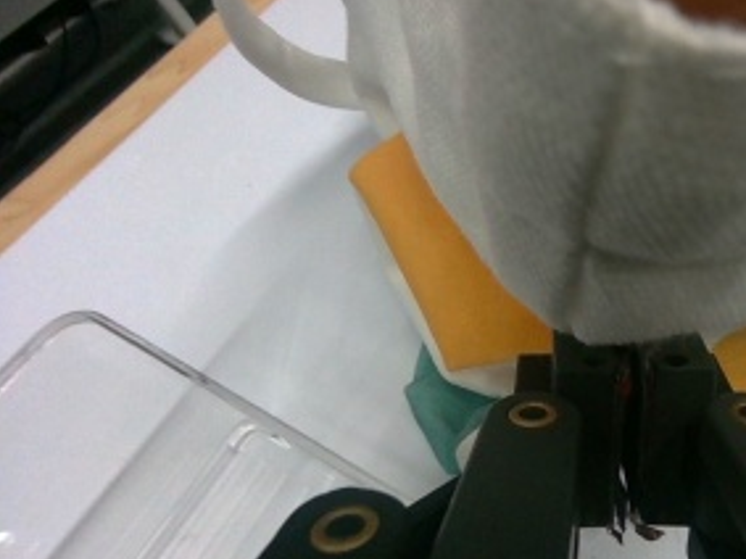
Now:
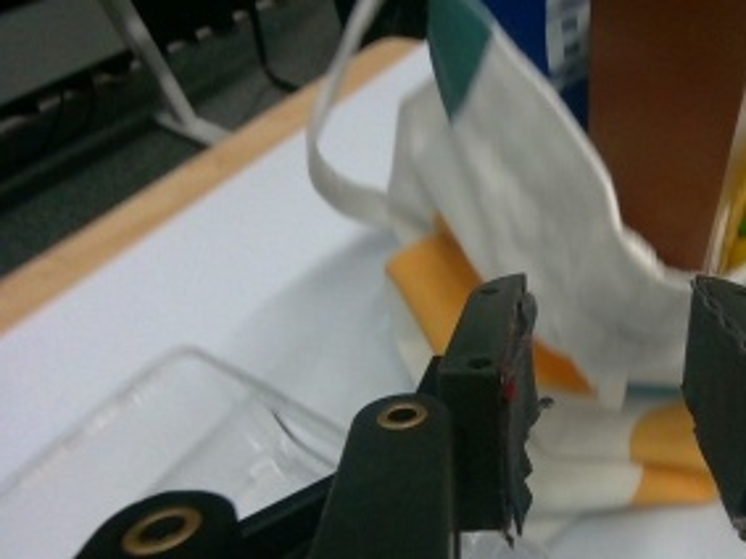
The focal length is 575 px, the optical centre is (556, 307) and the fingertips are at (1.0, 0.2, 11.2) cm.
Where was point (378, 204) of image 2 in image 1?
[342, 77]
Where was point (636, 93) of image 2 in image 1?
out of view
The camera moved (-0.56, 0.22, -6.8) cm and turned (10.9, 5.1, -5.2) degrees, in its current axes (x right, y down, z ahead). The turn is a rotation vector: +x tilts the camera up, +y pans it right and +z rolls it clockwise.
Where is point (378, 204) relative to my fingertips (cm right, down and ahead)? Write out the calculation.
Same point in image 1: (342, 77)
Lens distortion: small
Without the rotation = (342, 77) rotated by (-10.9, -5.1, 5.2) degrees = (313, 171)
Shift in x = 313 - 378 = -65 px
Pixels from centre = 313 - 556 = -243 px
Depth = (focal length * move right - pixels from centre * move ahead) / shift = (575 * (-0.56) - (-243) * (-6.8)) / (-65) = (-322 - 1652.4) / (-65) = -1974.4 / (-65) = 30.4 cm
Right of the camera = (x - centre x) * depth / focal length = (378 - 556) * 30.4 / 575 = -9.4 cm
Down from the camera = (y - centre y) * depth / focal length = (204 - 307) * 30.4 / 575 = -5.4 cm
From the fingertips = (right, down, depth) - fingertips = (-9.4, -5.4, 30.4) - (1.0, 0.2, 11.2) = (-10.4, -5.6, 19.2) cm
Between the fingers? no
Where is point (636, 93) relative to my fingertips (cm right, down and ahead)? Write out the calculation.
Same point in image 1: out of view, so can't triangulate
Estimated depth ≈ 17.2 cm
Right of the camera = (x - centre x) * depth / focal length = (636 - 556) * 17.2 / 575 = 2.4 cm
Down from the camera = (y - centre y) * depth / focal length = (93 - 307) * 17.2 / 575 = -6.4 cm
From the fingertips = (right, down, depth) - fingertips = (2.4, -6.4, 17.2) - (1.0, 0.2, 11.2) = (1.4, -6.6, 6.0) cm
Between the fingers? no
